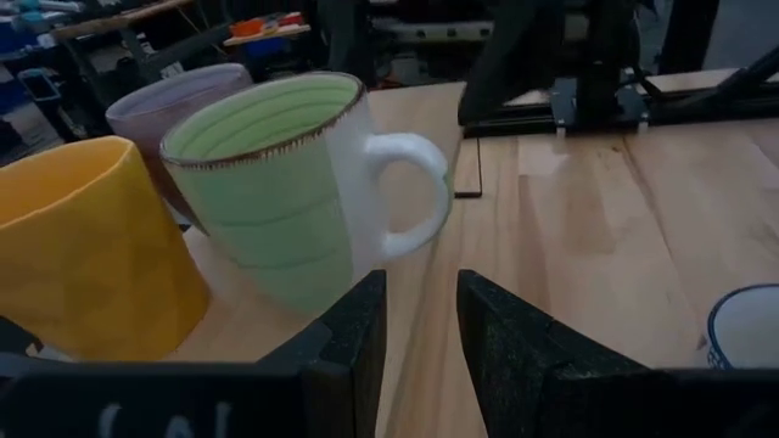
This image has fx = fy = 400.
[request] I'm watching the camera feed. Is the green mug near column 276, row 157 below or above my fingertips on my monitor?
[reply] above
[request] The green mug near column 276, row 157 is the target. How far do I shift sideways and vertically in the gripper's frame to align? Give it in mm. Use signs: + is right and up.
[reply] (-49, 30)
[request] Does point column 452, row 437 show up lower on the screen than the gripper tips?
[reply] yes
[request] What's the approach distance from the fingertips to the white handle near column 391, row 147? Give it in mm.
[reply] 63
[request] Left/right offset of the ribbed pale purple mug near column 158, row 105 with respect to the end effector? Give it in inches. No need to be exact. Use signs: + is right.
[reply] -6
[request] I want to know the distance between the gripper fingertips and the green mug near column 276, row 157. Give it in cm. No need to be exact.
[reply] 7
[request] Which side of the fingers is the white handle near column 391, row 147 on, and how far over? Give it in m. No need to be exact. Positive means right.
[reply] -0.01
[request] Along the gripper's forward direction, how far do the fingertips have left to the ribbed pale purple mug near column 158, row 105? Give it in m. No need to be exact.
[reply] 0.13
